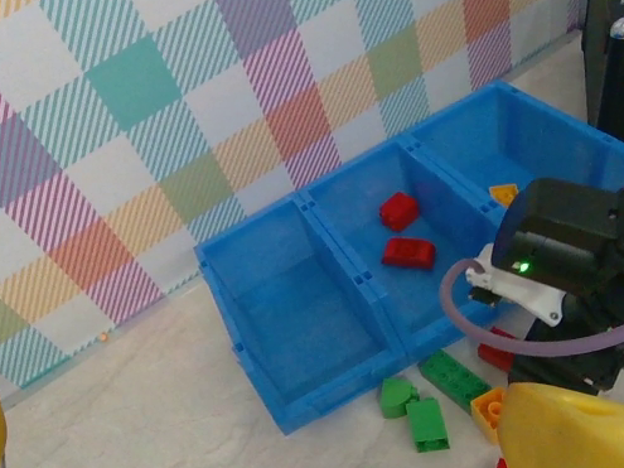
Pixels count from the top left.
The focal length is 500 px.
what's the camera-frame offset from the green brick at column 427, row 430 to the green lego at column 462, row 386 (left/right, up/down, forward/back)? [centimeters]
Right by 4.4 centimeters, up by 3.4 centimeters, forward by 2.7 centimeters
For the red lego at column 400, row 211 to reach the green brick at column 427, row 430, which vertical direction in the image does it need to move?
Down
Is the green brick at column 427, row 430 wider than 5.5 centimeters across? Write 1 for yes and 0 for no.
0
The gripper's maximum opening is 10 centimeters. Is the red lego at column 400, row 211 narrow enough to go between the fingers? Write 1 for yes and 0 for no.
1
